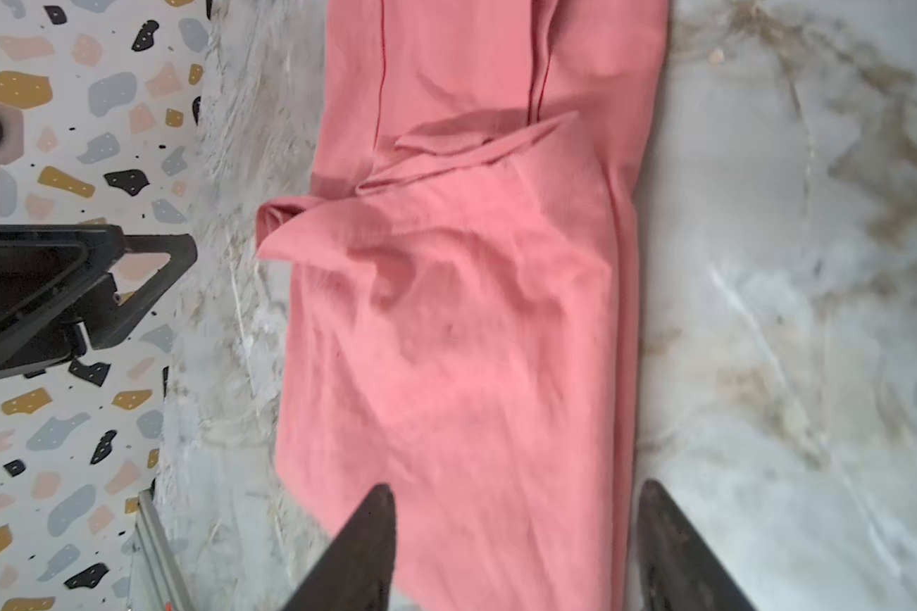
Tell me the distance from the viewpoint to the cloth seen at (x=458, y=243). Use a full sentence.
The distance between the camera and the cloth comes out to 8.6 inches.
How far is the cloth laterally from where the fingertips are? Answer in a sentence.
To line the gripper up with the cloth, it needs to move 1.0 inches to the left.
